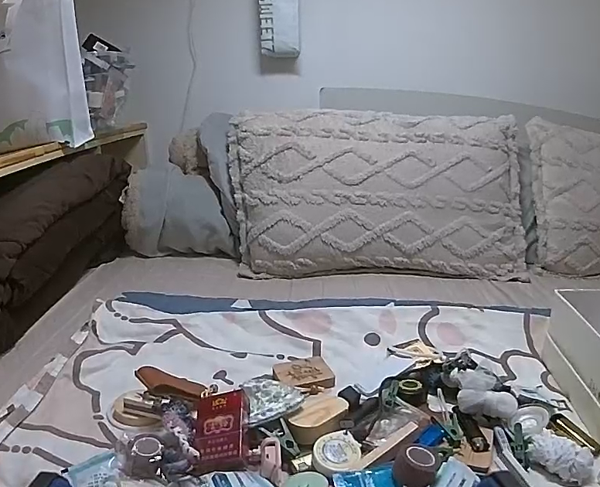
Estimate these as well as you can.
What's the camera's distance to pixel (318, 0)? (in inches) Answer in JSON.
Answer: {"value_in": 52.2}
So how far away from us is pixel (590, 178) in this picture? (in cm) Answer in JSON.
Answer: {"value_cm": 100.9}
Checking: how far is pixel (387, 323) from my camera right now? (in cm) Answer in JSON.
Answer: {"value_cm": 71.9}
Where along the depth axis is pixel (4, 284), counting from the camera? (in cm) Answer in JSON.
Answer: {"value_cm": 65.6}
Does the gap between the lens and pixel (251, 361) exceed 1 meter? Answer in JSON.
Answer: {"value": false}
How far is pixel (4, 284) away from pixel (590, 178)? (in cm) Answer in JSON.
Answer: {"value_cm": 125.5}
